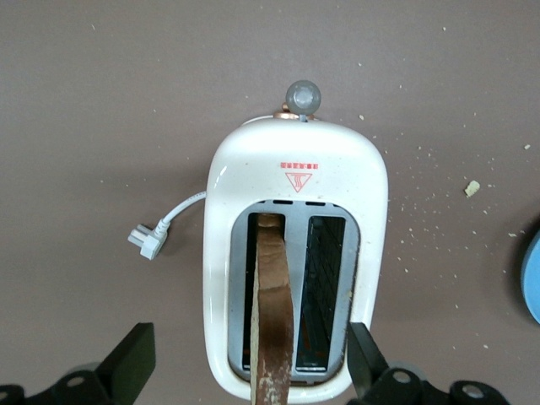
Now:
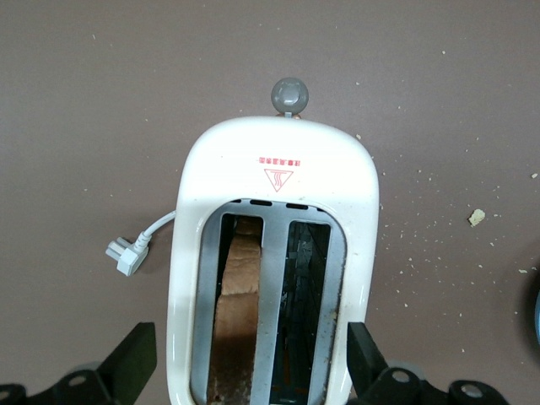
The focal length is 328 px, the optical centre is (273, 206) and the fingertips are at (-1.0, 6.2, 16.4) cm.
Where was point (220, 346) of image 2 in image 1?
[265, 335]
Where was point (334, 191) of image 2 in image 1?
[349, 189]
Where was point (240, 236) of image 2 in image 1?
[263, 230]
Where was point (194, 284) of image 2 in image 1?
[227, 275]
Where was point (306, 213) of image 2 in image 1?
[324, 209]
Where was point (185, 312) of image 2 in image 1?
[220, 298]
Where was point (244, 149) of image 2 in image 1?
[266, 155]
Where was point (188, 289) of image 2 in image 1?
[222, 279]
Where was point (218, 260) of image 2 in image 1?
[246, 252]
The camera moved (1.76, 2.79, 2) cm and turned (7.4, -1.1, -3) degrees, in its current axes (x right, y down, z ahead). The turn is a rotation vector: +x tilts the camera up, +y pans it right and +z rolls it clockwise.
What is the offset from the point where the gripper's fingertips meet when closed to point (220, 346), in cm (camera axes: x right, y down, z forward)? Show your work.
Match in image 1: (265, 335)
Lens distortion: small
With the camera's turn undone = (265, 335) rotated by (-7.4, 1.1, 3) degrees = (263, 386)
Disparity in x = 263 − 220 = 43 px
Pixels from centre = 263 − 273 = -10 px
Depth = (focal length × move right − pixels from centre × move ahead) / disparity = (328 × 1.76 − (-10) × 2) / 43 = (577.28 − (-20)) / 43 = 597.28 / 43 = 13.9 cm
Right of the camera = (x − centre x) × depth / focal length = (220 − 273) × 13.9 / 328 = -2.2 cm
Down from the camera = (y − centre y) × depth / focal length = (346 − 206) × 13.9 / 328 = 5.9 cm
From the fingertips = (right, down, depth) − fingertips = (-2.2, 5.9, 13.9) − (-1.0, 6.2, 16.4) = (-1.2, -0.3, -2.5) cm
Between the fingers? yes
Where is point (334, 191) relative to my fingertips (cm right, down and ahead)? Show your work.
Match in image 1: (349, 189)
Lens distortion: small
With the camera's turn undone = (349, 189) rotated by (-7.4, 1.1, 3) degrees = (356, 236)
Disparity in y = 236 − 191 = 45 px
Pixels from centre = 236 − 206 = 30 px
Depth = (focal length × move down − pixels from centre × move ahead) / disparity = (328 × 2.79 − 30 × 2) / 45 = (915.12 − 60) / 45 = 855.12 / 45 = 19.0 cm
Right of the camera = (x − centre x) × depth / focal length = (334 − 273) × 19.0 / 328 = 3.5 cm
Down from the camera = (y − centre y) × depth / focal length = (191 − 206) × 19.0 / 328 = -0.9 cm
From the fingertips = (right, down, depth) − fingertips = (3.5, -0.9, 19.0) − (-1.0, 6.2, 16.4) = (4.5, -7.1, 2.6) cm
Between the fingers? no
